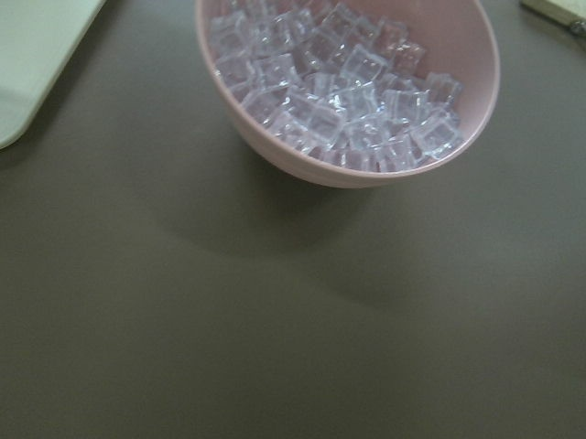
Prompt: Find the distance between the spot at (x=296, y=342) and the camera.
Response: about 281 mm

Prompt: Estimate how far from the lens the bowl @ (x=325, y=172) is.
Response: about 233 mm

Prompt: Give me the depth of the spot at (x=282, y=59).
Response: about 287 mm

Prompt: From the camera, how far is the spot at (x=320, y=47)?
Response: about 307 mm

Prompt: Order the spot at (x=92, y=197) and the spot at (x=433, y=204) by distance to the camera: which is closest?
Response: the spot at (x=92, y=197)

